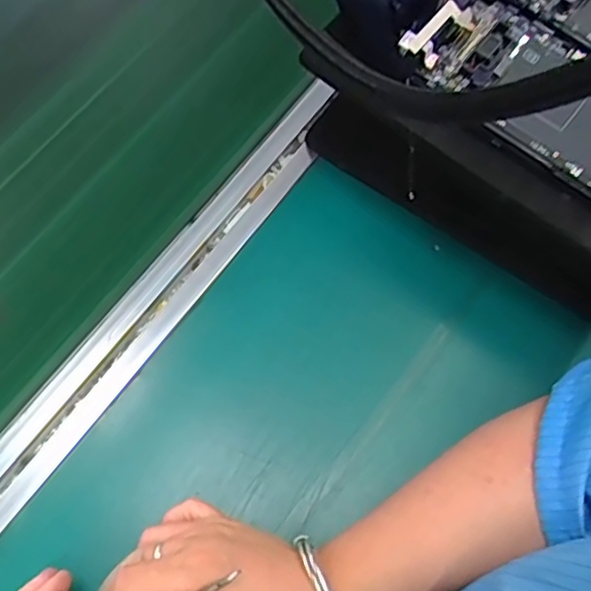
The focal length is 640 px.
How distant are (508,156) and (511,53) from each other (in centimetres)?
6.3

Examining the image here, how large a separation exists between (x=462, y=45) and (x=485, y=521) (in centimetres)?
27.9

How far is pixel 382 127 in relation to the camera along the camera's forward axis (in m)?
0.424

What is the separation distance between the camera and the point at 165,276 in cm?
45.8

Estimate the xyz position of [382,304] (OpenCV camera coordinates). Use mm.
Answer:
(68, 8, 517)

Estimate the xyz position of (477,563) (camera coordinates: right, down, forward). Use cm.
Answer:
(9.2, 13.7, 32.4)

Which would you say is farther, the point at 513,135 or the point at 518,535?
the point at 513,135

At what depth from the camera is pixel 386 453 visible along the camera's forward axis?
41.5 cm

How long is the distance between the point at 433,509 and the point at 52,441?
24.5 cm

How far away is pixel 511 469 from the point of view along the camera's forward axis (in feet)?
1.123

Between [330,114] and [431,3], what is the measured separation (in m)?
0.090

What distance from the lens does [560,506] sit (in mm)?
323

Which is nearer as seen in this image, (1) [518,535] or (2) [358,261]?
(1) [518,535]

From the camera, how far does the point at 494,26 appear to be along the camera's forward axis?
41.7 centimetres

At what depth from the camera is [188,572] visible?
31.1 cm

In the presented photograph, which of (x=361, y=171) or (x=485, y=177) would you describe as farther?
(x=361, y=171)

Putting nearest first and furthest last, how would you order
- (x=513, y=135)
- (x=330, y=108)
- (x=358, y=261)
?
(x=513, y=135), (x=330, y=108), (x=358, y=261)

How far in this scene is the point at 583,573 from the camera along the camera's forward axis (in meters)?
0.268

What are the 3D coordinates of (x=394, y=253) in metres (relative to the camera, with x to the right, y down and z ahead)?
(0.072, -0.029, 0.484)

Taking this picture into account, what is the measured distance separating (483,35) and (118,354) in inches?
12.15

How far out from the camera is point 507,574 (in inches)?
11.90

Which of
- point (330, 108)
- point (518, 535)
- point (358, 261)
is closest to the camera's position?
point (518, 535)

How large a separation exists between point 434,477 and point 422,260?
0.178 meters
